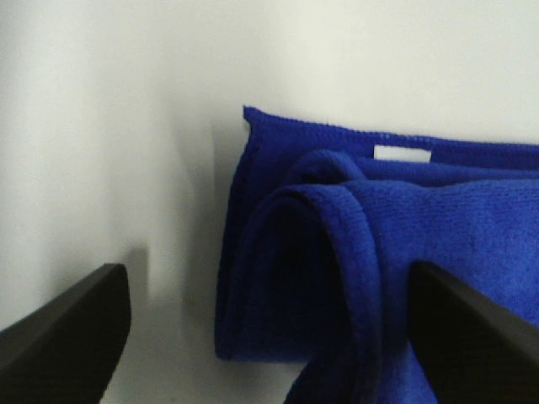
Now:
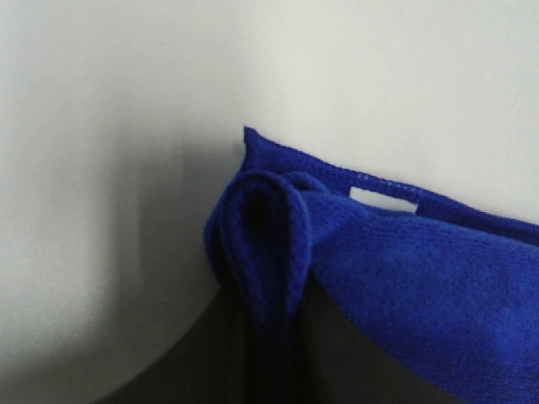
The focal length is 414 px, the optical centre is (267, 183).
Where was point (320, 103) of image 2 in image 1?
[346, 16]
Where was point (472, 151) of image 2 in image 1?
[487, 50]
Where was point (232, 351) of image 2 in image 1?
on the gripper
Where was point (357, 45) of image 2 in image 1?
out of view
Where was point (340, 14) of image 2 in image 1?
out of view
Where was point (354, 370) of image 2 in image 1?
on the gripper
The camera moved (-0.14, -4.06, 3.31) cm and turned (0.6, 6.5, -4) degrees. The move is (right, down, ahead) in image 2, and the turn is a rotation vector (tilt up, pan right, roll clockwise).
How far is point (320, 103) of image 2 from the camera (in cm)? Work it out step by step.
In image 1: (346, 16)
Lens distortion: small
Without the rotation = (346, 16) rotated by (-0.6, -6.5, 4) degrees = (309, 28)
Parallax in y = 28 - 103 = -75 px
Pixels from centre = 28 - 183 = -155 px
Depth = (focal length * move down - pixels from centre * move ahead) / parallax = (414 * (-4.06) - (-155) * 3.31) / (-75) = (-1680.84 - (-513.05)) / (-75) = -1167.79 / (-75) = 15.6 cm
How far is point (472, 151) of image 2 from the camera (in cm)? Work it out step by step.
In image 1: (487, 50)
Lens distortion: small
Without the rotation = (487, 50) rotated by (-0.6, -6.5, 4) degrees = (437, 75)
Parallax in y = 75 - 151 = -76 px
Pixels from centre = 75 - 183 = -108 px
Depth = (focal length * move down - pixels from centre * move ahead) / parallax = (414 * (-4.06) - (-108) * 3.31) / (-76) = (-1680.84 - (-357.48)) / (-76) = -1323.36 / (-76) = 17.4 cm
